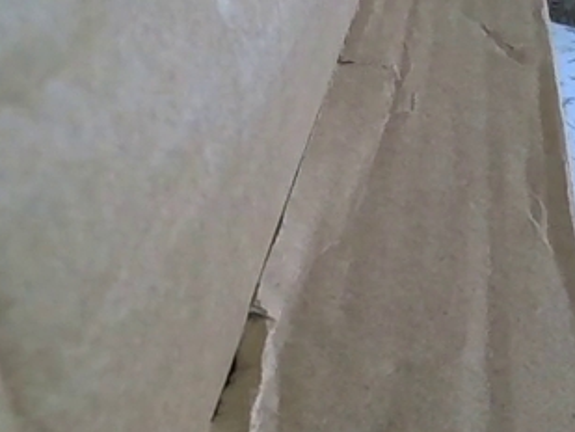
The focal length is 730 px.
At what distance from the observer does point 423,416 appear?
0.253 ft

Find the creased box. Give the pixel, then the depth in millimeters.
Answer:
[404, 388], 80 millimeters

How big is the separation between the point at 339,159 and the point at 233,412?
0.050 m

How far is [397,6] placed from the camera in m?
0.162

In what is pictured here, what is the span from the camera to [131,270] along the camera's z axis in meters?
0.064

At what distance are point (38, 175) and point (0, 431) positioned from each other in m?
0.018

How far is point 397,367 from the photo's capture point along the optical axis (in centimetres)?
8.3

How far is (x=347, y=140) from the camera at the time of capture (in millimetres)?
119

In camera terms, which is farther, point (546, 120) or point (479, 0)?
point (479, 0)

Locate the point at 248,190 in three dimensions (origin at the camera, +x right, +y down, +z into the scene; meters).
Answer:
(-0.005, -0.003, 0.090)

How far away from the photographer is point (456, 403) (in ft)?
0.258

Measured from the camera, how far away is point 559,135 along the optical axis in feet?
0.407

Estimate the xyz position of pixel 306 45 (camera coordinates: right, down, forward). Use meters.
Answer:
(0.003, -0.027, 0.118)

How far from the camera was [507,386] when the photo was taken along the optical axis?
81 mm

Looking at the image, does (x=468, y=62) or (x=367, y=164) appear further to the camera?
(x=468, y=62)

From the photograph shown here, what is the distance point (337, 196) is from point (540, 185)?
0.033m

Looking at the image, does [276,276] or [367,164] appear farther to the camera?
[367,164]

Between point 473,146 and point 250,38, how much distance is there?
0.046m
